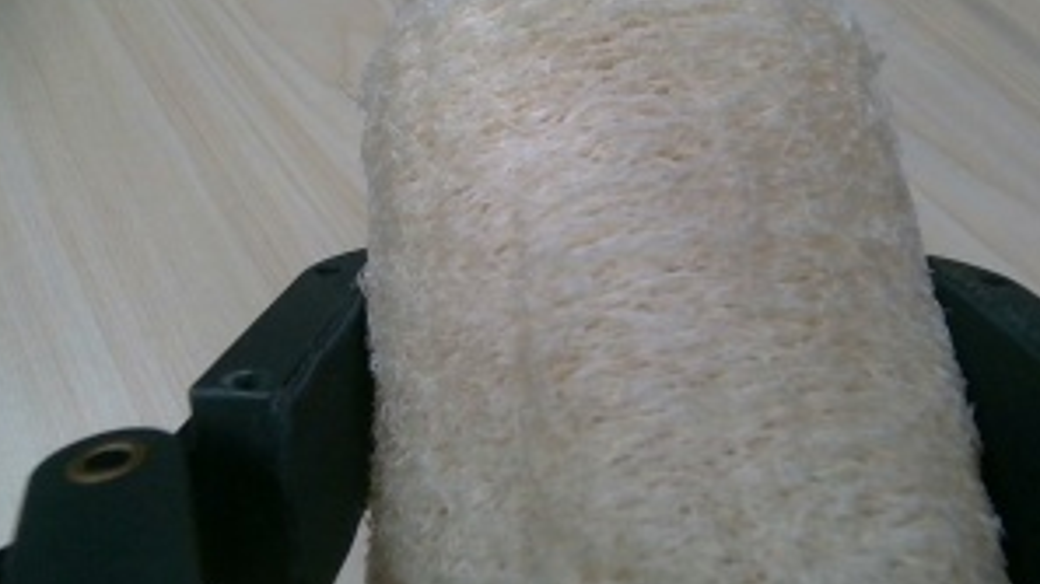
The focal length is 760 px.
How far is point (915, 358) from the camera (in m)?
0.070
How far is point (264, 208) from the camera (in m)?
0.214
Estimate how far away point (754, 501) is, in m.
0.060
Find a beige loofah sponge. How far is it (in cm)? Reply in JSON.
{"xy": [656, 330], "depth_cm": 6.5}
